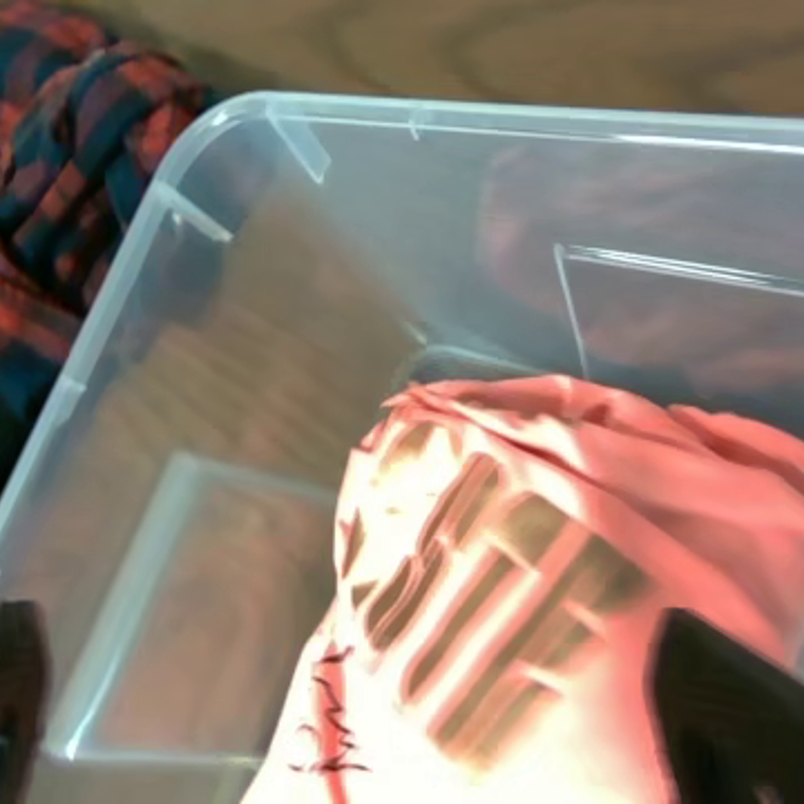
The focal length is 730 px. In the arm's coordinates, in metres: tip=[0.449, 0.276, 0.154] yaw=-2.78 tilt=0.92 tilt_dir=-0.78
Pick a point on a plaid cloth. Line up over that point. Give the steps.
Plaid cloth: pixel (34, 144)
Going straight down, the gripper lands at: (553, 678)
Error right in the picture ≈ -0.232 m
Error up in the picture ≈ 0.251 m
Picture right, in the arm's axes = (cos(yaw), sin(yaw)) = (cos(-2.78), sin(-2.78)) = (-0.935, -0.354)
Picture up, in the arm's axes = (-sin(yaw), cos(yaw)) = (0.354, -0.935)
Move = error right * picture right + error up * picture up = -0.232 * (-0.935, -0.354) + 0.251 * (0.354, -0.935) = (0.306, -0.153) m
New position = tip + move = (0.449, 0.276) + (0.306, -0.153) = (0.755, 0.123) m
Length of the move = sqrt(0.306^2 + (-0.153)^2) = 0.342 m
Lined up before the move (within 0.02 m)? 0.342 >= 0.02, so no
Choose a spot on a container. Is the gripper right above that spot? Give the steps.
Container: pixel (575, 275)
Going straight down, the gripper lands at: (553, 678)
Error right in the picture ≈ 0.021 m
Error up in the picture ≈ 0.096 m
Picture right, in the arm's axes = (cos(yaw), sin(yaw)) = (cos(-2.78), sin(-2.78)) = (-0.935, -0.354)
Picture up, in the arm's axes = (-sin(yaw), cos(yaw)) = (0.354, -0.935)
Move = error right * picture right + error up * picture up = 0.021 * (-0.935, -0.354) + 0.096 * (0.354, -0.935) = (0.014, -0.097) m
New position = tip + move = (0.449, 0.276) + (0.014, -0.097) = (0.463, 0.179) m
Length of the move = sqrt(0.014^2 + (-0.097)^2) = 0.098 m
Lined up (within 0.02 m)? 0.098 >= 0.02, so no
